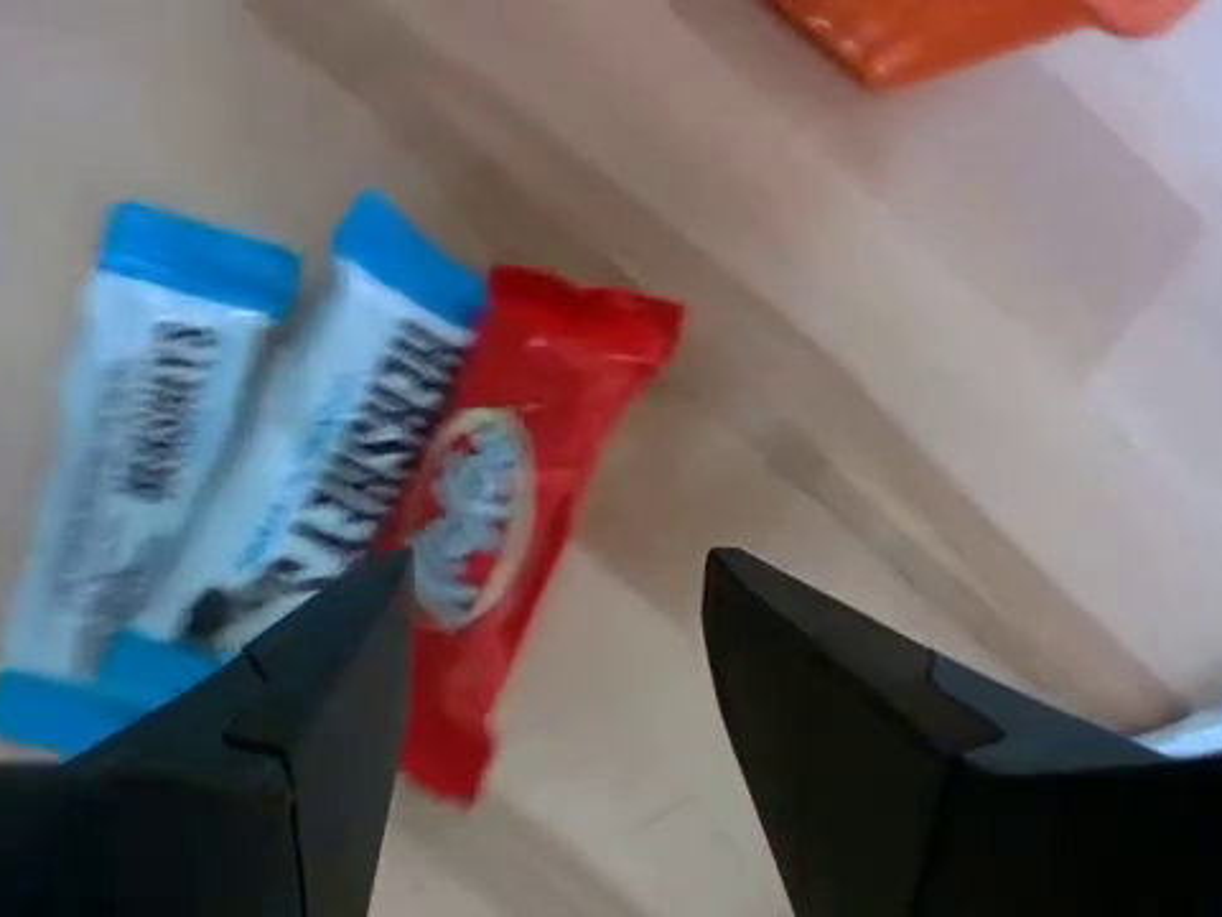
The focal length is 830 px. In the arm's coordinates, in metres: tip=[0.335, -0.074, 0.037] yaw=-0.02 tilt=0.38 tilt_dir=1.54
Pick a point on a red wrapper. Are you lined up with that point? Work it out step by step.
Red wrapper: at (571, 347)
Going straight down, the gripper lands at: (563, 567)
Error right in the image: about 0.001 m
Error up in the image: about 0.036 m
Image right, in the arm's axes = (cos(yaw), sin(yaw)) = (cos(-0.02), sin(-0.02)) = (1.000, -0.020)
Image up, in the arm's axes = (-sin(yaw), cos(yaw)) = (0.020, 1.000)
Move = error right * image right + error up * image up = 0.001 * (1.000, -0.020) + 0.036 * (0.020, 1.000) = (0.002, 0.036) m
Goal = tip + move = (0.335, -0.074) + (0.002, 0.036) = (0.337, -0.038) m
Distance to move = sqrt(0.002^2 + 0.036^2) = 0.036 m
Lined up (within 0.02 m)? 0.036 >= 0.02, so no
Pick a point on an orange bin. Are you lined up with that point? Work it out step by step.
Orange bin: at (905, 59)
Going straight down, the gripper lands at: (563, 567)
Error right in the image: about 0.060 m
Error up in the image: about 0.088 m
Image right, in the arm's axes = (cos(yaw), sin(yaw)) = (cos(-0.02), sin(-0.02)) = (1.000, -0.020)
Image up, in the arm's axes = (-sin(yaw), cos(yaw)) = (0.020, 1.000)
Move = error right * image right + error up * image up = 0.060 * (1.000, -0.020) + 0.088 * (0.020, 1.000) = (0.062, 0.087) m
Goal = tip + move = (0.335, -0.074) + (0.062, 0.087) = (0.397, 0.013) m
Distance to move = sqrt(0.062^2 + 0.087^2) = 0.107 m
Lined up (within 0.02 m)? 0.107 >= 0.02, so no
